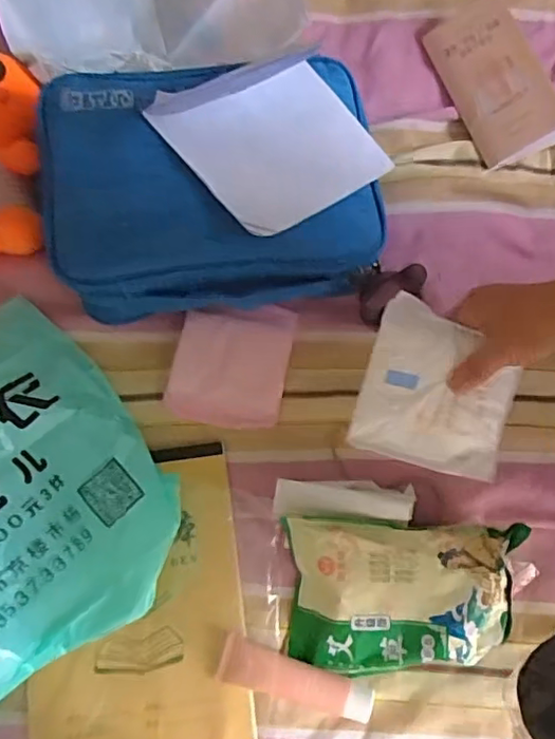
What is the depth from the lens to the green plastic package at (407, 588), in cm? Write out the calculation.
Opposite edges: (284, 526), (530, 533)
True size across the view ≈ 20.6 cm
Size in pixels = √((530 - 284)² + (533 - 526)²) = 246 px
Focal length ≈ 620 px
Depth = focal length · true size / size in pixels = 620 · 20.6 / 246 = 51.9 cm
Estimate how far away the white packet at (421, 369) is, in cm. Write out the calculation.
Opposite edges: (421, 300), (378, 456)
True size across the view ≈ 13.0 cm
Size in pixels = √((421 - 378)² + (456 - 300)²) = 162 px
Depth = focal length · true size / size in pixels = 620 · 13.0 / 162 = 49.8 cm
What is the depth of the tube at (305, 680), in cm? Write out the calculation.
Opposite edges: (220, 654), (372, 709)
True size across the view ≈ 13.7 cm
Size in pixels = √((372 - 220)² + (709 - 654)²) = 162 px
Depth = focal length · true size / size in pixels = 620 · 13.7 / 162 = 52.4 cm
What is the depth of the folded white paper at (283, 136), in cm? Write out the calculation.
Opposite edges: (144, 111), (391, 168)
True size across the view ≈ 20.4 cm
Size in pixels = √((391 - 144)² + (168 - 111)²) = 253 px
Depth = focal length · true size / size in pixels = 620 · 20.4 / 253 = 50.0 cm
